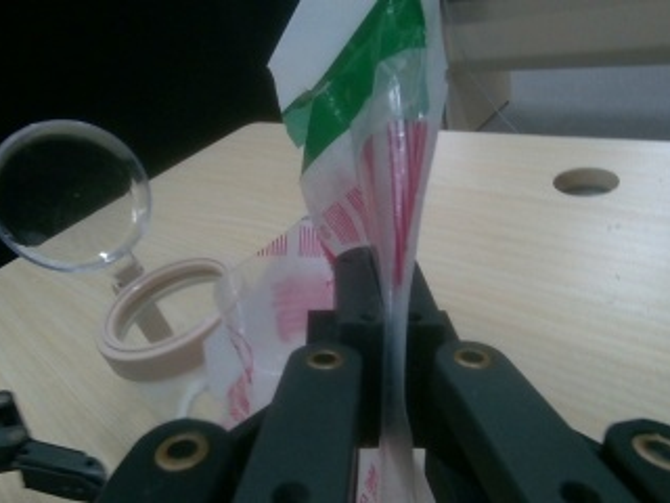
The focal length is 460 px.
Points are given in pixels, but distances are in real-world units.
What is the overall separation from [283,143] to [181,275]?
1.340ft

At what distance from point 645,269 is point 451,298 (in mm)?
124

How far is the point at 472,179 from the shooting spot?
1.443 feet

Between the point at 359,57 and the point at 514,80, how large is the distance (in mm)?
2523

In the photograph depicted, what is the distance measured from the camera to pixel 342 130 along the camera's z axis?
0.124 metres

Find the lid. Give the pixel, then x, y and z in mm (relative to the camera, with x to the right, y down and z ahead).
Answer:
(63, 193), at (-147, -31, 243)

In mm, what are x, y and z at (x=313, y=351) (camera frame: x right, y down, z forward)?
(-4, 16, 73)

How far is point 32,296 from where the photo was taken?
0.463m

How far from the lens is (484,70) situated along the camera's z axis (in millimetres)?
1671

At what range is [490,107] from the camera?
1.979 m

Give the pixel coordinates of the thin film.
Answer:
(388, 210)

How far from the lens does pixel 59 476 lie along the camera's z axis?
0.186 metres

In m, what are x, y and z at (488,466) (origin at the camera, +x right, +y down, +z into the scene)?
(0.018, 0.025, 0.053)

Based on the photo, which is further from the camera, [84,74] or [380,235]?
[84,74]

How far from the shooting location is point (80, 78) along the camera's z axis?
0.783m

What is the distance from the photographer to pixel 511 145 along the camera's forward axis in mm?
474

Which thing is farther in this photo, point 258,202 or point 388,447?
point 258,202

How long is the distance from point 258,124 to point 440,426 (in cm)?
71.6

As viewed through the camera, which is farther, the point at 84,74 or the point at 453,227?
the point at 84,74
